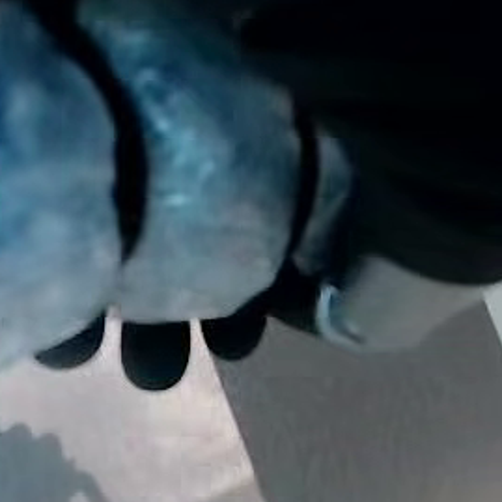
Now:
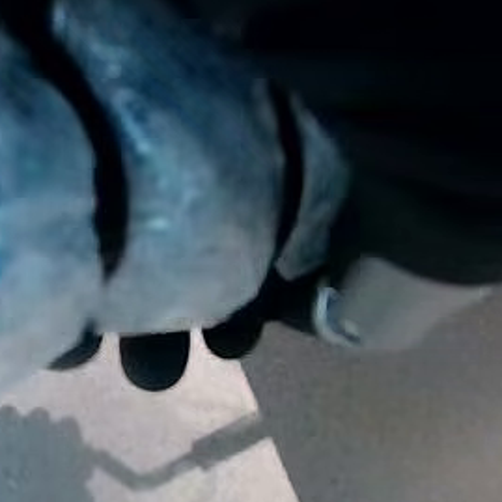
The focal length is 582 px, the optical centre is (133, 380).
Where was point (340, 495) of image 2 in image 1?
out of view
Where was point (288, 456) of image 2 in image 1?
out of view
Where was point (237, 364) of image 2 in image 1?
[233, 431]
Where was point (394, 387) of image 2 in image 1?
[386, 456]
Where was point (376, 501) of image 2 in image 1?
out of view
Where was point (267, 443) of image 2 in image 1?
out of view
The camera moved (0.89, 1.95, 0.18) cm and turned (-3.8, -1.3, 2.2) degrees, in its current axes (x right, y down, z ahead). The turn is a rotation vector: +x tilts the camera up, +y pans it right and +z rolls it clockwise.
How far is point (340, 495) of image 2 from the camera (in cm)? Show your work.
Same point in image 1: out of view, so can't triangulate
Estimated depth ≈ 48.8 cm
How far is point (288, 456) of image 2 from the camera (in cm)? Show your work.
Same point in image 1: out of view, so can't triangulate
Estimated depth ≈ 47.5 cm
